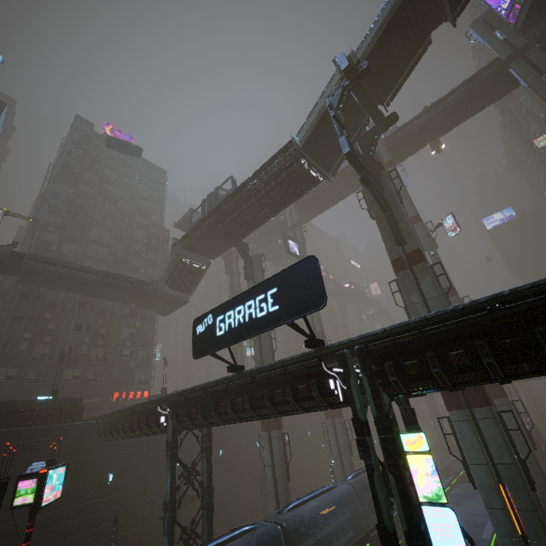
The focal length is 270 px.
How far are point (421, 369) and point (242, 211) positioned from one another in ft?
72.8

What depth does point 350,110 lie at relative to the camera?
23.1 m

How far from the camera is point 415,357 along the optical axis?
9.17 metres

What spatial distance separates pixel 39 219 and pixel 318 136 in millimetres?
38945

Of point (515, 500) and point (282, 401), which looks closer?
point (282, 401)

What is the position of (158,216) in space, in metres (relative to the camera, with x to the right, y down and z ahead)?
(-23.06, -11.40, 54.88)

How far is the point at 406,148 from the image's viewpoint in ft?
127

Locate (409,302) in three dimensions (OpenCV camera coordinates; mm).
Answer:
(9322, 2016, 18703)

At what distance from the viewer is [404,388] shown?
353 inches

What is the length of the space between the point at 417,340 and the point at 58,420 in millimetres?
29604

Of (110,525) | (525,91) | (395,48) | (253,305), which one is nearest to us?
(253,305)

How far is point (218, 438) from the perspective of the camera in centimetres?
3297

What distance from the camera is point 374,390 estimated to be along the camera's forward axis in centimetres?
969

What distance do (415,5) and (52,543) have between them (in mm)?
48093

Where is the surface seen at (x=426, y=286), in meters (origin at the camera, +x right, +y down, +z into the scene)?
(10.23, 0.88, 18.23)

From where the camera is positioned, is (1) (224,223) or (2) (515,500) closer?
(2) (515,500)

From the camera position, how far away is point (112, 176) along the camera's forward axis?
5081cm

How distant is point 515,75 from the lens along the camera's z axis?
2798 centimetres

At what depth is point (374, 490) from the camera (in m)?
8.88

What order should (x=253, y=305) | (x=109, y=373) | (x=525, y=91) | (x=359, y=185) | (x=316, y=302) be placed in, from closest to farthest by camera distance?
(x=316, y=302)
(x=253, y=305)
(x=109, y=373)
(x=359, y=185)
(x=525, y=91)

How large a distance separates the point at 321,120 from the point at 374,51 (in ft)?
19.2

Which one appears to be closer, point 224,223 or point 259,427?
point 224,223

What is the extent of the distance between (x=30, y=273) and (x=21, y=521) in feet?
68.2
